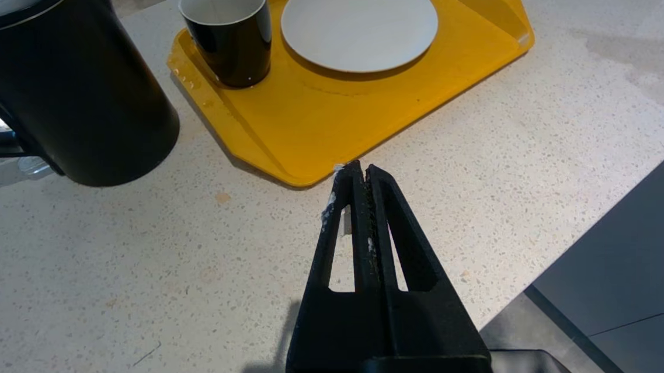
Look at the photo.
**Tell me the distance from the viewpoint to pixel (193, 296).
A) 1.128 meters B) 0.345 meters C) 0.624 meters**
B

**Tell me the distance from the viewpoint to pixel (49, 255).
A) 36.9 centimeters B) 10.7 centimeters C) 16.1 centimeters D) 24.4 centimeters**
A

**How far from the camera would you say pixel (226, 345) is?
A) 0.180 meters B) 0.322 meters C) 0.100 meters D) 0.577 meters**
B

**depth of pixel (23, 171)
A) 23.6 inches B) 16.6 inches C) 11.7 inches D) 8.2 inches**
B

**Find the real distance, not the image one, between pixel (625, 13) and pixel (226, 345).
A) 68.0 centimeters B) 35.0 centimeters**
A

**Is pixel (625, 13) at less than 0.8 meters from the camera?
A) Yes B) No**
A

